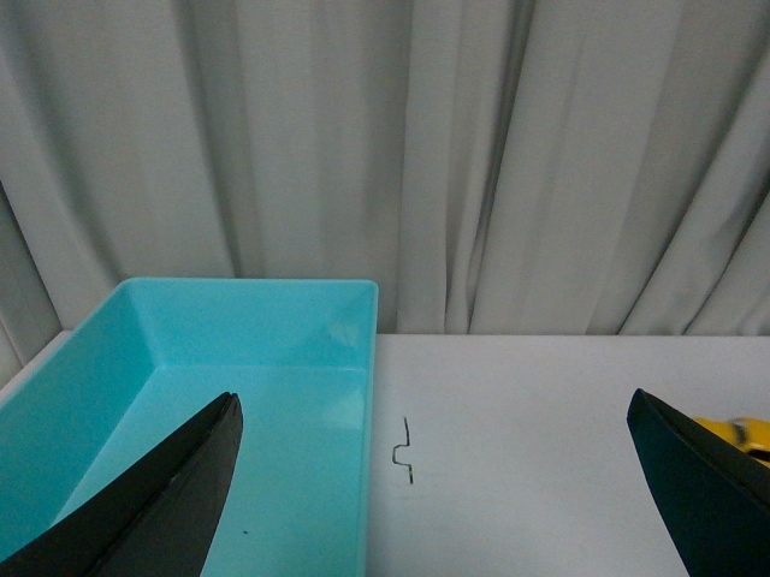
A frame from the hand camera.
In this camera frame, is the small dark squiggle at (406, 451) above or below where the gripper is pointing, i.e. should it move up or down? Nudge it down.
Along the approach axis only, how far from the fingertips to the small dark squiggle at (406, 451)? About 21.5 cm, forward only.
